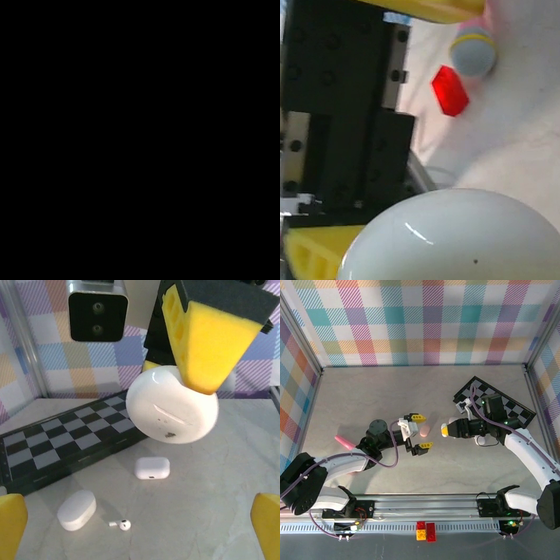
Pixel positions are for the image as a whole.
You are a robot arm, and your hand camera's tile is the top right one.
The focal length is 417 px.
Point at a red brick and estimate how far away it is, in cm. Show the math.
Location: (449, 91)
Endpoints: (436, 97), (462, 84)
Apparent size = √((462 - 436)² + (97 - 84)²) = 29 px
Physical size ≈ 3.6 cm
Depth = focal length · physical size / apparent size = 417 · 3.6 / 29 = 51.8 cm
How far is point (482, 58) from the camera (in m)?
0.452
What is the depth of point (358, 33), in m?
0.189
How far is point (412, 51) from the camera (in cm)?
67.2
